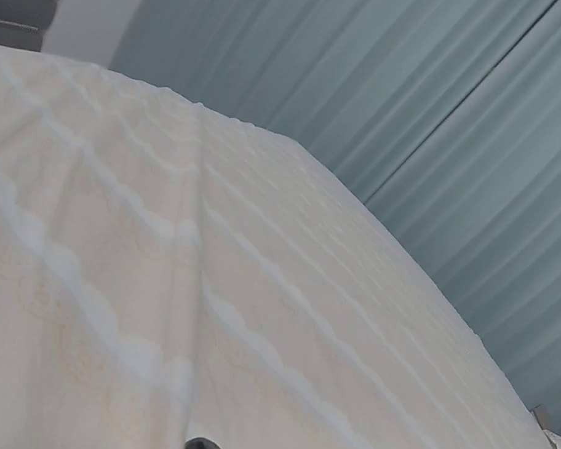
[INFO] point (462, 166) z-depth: 124.1 centimeters.
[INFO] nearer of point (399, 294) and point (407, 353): Point (407, 353).
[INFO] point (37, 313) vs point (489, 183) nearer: Point (37, 313).
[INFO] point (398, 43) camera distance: 128.7 centimeters.
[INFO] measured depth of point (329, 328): 23.2 centimeters.
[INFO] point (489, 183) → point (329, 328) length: 128.7 centimeters.
